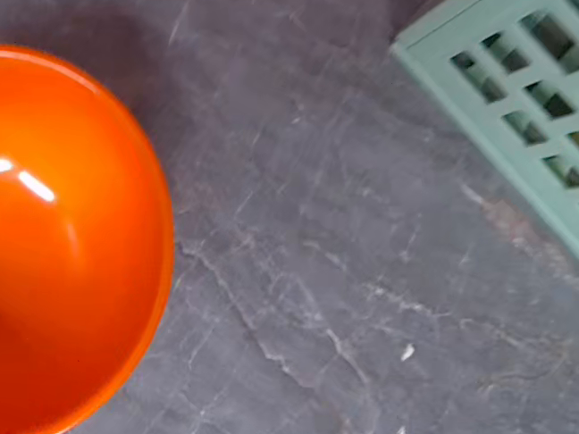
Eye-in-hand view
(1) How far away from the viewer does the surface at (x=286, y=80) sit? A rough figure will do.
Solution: approx. 0.25 m
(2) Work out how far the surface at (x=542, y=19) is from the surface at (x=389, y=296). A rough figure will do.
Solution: approx. 0.11 m
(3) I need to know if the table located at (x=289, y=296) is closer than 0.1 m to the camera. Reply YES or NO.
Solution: NO
